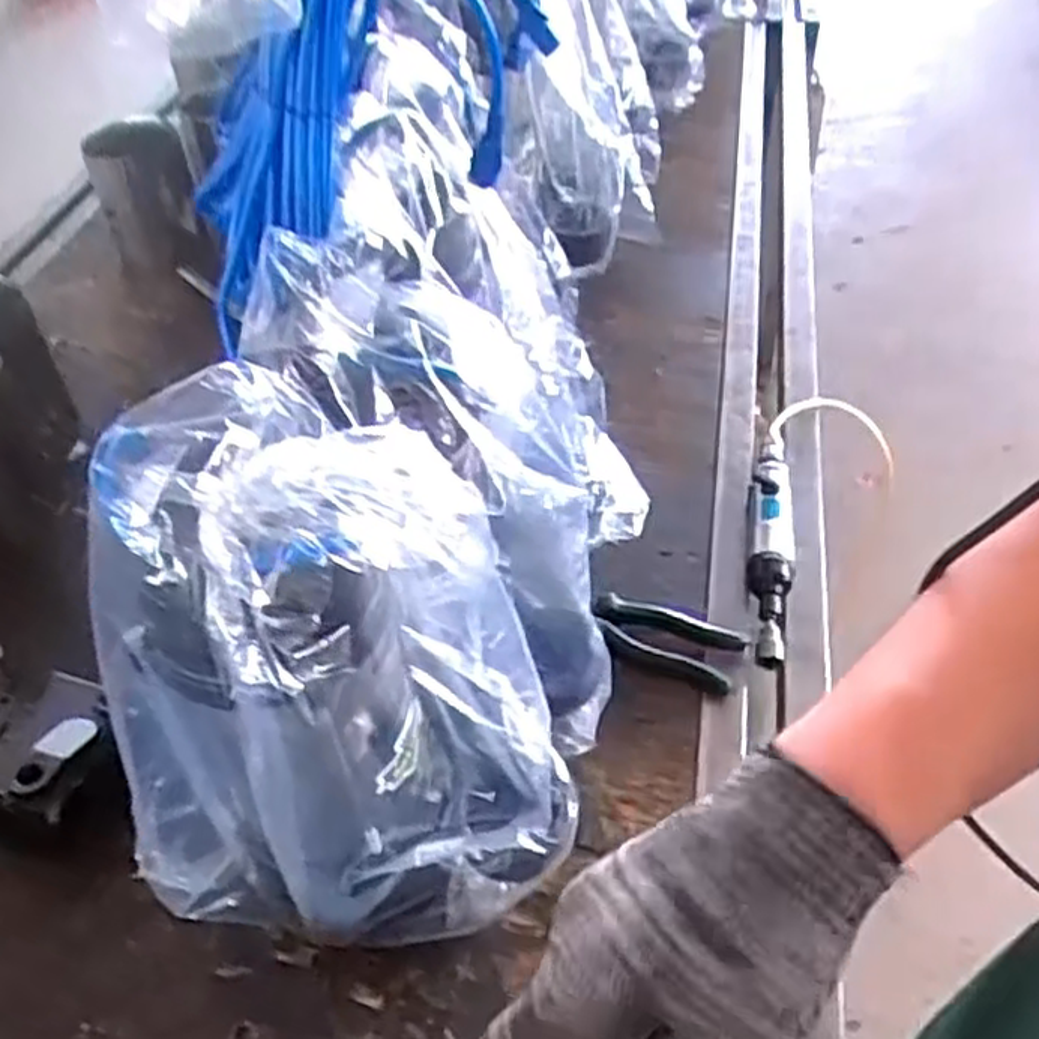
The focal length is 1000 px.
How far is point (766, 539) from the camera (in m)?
0.90
